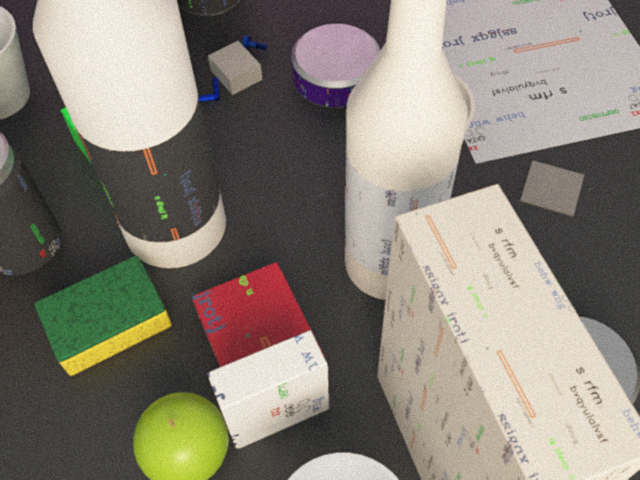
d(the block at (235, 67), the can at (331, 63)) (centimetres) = 9.5
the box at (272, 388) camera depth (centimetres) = 48.8
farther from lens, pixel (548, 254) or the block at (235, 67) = block at (235, 67)
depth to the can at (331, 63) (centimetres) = 71.0
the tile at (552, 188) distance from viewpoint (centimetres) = 66.7
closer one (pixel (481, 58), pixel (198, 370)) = pixel (198, 370)
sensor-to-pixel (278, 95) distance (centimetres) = 73.7
